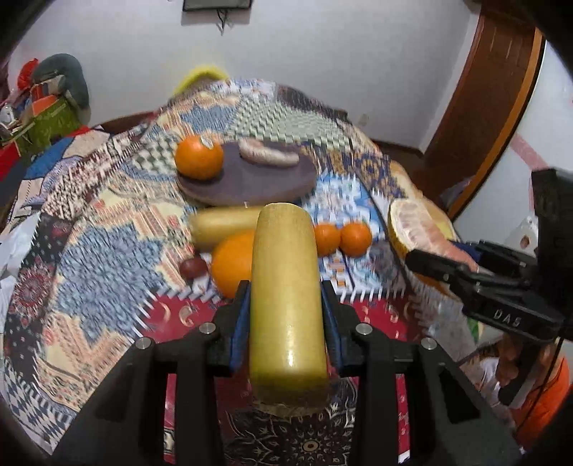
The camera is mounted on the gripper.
Input: How far is the big orange near (197, 154) from where the picture was taken in inches? Roughly is fine.
Output: From the lens, the big orange near (197, 154) is about 9 inches away.
Input: Say the depth of the long yellow fruit near (289, 372). Answer in inches. Roughly is fine.
Output: The long yellow fruit near (289, 372) has a depth from the camera of 3 inches.
Input: Estimate the real-world distance between the patchwork cloth near (100, 282) and the long yellow fruit near (289, 372). Answer in inches. Roughly is fine.
Output: The vector from the patchwork cloth near (100, 282) to the long yellow fruit near (289, 372) has a length of 7 inches.
Input: how wide is the long yellow fruit near (289, 372), more than 2.8 inches? (yes/no)
Output: no
